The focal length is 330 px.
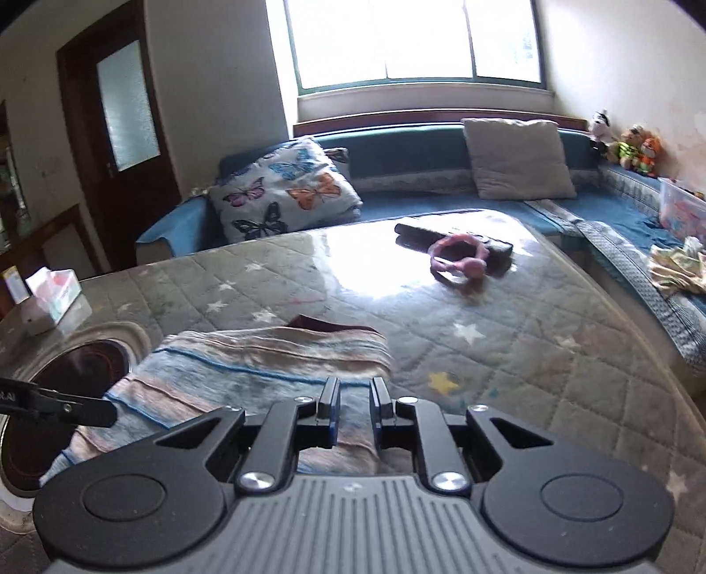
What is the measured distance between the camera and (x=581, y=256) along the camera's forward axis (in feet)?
3.801

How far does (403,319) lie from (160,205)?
2324mm

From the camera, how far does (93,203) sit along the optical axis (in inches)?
71.37

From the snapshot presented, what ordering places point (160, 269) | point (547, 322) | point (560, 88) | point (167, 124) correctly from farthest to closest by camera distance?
point (560, 88), point (167, 124), point (160, 269), point (547, 322)

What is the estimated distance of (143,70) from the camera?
4.412 feet

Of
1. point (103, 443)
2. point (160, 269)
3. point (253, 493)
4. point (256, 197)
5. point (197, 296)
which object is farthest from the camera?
point (256, 197)

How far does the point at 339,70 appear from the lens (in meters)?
2.030

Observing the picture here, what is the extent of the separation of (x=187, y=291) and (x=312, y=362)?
0.882 ft

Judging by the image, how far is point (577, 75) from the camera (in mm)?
1508

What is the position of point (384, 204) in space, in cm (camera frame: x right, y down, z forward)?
(16.4, -51.4, 158.6)

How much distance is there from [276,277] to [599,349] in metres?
0.357

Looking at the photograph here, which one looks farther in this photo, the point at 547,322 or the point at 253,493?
the point at 547,322

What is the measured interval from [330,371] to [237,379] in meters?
0.067

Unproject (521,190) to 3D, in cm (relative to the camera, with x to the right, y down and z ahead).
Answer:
(90.4, -62.2, 150.3)

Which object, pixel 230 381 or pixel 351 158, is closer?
pixel 230 381

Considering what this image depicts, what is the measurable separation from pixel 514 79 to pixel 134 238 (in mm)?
3318

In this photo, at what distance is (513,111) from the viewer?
1898mm

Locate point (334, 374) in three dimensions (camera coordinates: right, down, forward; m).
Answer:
(-0.012, 0.045, 0.213)

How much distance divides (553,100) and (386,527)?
306.5 cm

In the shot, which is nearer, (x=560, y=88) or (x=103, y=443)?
(x=103, y=443)

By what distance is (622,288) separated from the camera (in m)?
0.910

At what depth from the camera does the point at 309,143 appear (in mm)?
1499

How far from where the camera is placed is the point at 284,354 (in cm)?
23.0
